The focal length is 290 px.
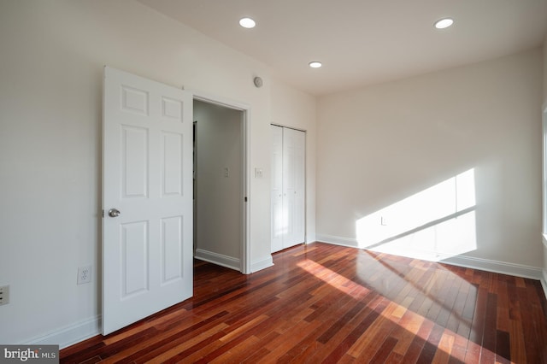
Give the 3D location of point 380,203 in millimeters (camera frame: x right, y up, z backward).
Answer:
(1665, -338, -4469)

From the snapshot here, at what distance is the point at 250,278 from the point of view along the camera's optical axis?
3350 mm

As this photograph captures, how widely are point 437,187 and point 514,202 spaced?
2.73ft

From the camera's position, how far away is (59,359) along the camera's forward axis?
1.85 meters

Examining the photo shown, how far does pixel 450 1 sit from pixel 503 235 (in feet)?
9.03

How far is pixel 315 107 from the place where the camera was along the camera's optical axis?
515cm

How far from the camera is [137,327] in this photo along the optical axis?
223cm

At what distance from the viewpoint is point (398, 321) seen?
234cm

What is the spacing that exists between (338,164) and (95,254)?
3.78m

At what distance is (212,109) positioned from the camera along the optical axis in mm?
3961

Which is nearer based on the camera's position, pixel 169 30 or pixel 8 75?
pixel 8 75

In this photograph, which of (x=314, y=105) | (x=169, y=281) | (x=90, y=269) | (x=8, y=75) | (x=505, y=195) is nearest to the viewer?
(x=8, y=75)

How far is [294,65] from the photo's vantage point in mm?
3762

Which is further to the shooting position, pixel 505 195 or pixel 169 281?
pixel 505 195

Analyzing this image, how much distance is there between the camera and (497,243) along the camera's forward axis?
354 centimetres

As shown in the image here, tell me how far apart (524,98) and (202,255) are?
4.48 metres

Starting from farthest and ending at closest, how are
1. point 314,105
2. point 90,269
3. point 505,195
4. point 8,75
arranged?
point 314,105 > point 505,195 > point 90,269 > point 8,75

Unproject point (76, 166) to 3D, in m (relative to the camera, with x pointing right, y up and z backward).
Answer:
(-1.41, 0.11, -2.06)

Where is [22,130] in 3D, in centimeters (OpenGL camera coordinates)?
(-159, 33, -183)

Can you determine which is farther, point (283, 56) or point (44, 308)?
point (283, 56)

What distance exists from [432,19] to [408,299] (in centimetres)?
264

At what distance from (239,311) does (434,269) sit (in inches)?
102

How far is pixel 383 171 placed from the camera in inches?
174
